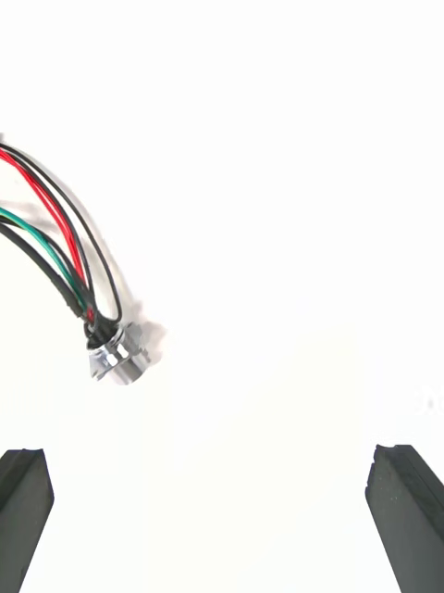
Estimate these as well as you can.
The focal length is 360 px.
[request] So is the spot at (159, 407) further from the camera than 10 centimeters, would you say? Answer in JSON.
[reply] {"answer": true}
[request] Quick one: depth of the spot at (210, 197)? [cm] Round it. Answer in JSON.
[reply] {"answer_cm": 21}
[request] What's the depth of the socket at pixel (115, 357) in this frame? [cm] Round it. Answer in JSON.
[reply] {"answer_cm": 19}
